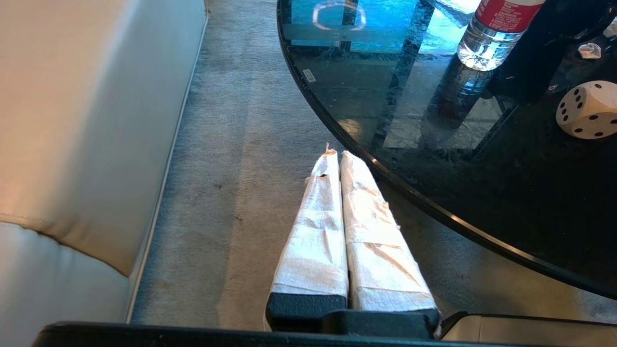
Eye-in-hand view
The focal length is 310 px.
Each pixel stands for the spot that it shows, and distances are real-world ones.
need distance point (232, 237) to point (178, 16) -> 51 cm
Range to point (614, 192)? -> 33 cm
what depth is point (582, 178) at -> 34 cm
